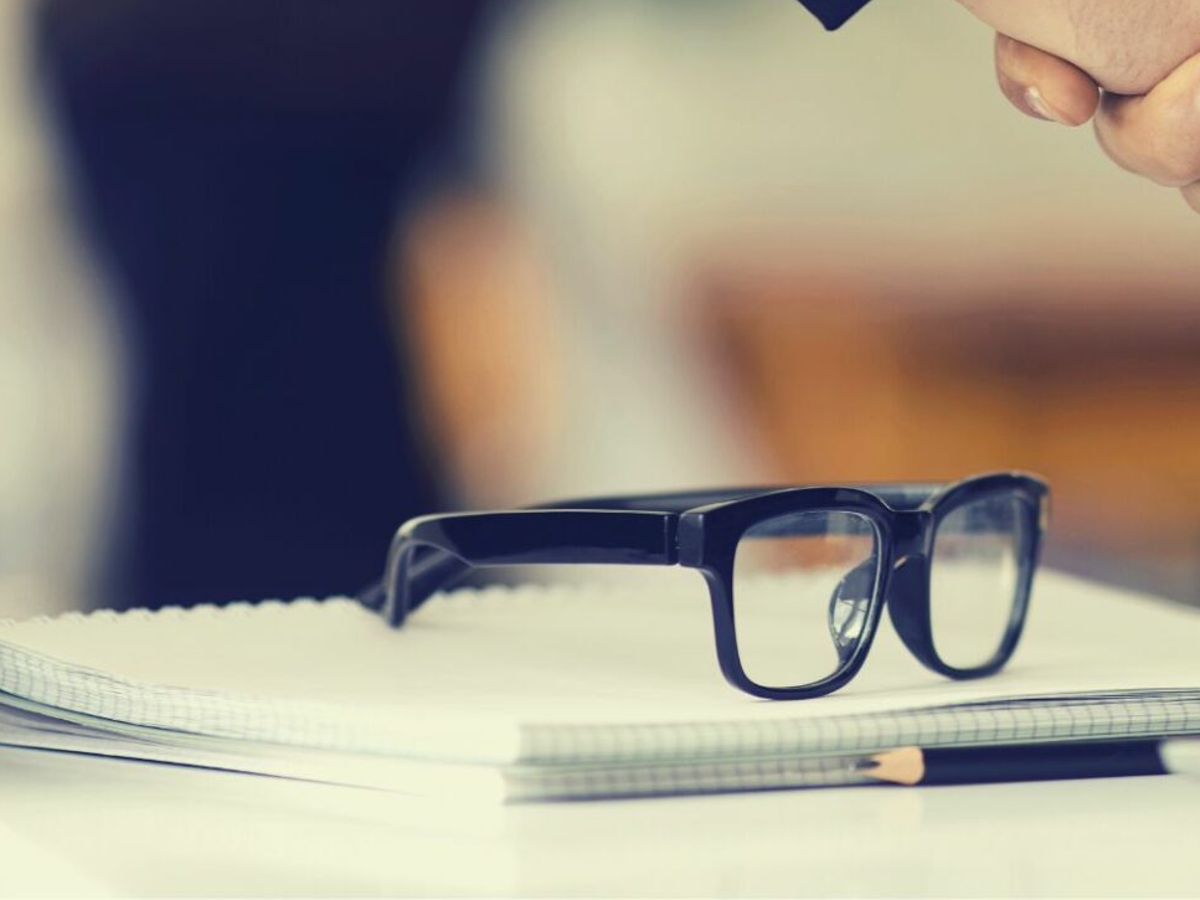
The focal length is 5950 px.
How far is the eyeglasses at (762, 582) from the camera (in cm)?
116.4
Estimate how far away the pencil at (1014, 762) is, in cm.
111.9
